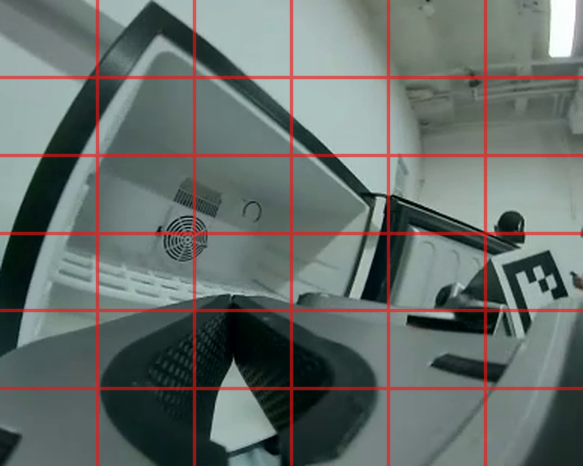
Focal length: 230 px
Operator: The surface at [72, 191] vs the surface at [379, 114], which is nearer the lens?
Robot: surface at [72, 191]
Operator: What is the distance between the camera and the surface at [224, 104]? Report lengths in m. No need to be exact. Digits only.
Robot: 0.17
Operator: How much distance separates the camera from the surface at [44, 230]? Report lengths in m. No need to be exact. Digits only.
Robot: 0.09
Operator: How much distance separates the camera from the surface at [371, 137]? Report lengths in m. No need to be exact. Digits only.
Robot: 1.49
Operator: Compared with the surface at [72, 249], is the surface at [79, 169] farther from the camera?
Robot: nope
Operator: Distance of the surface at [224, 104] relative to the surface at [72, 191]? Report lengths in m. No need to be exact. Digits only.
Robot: 0.14
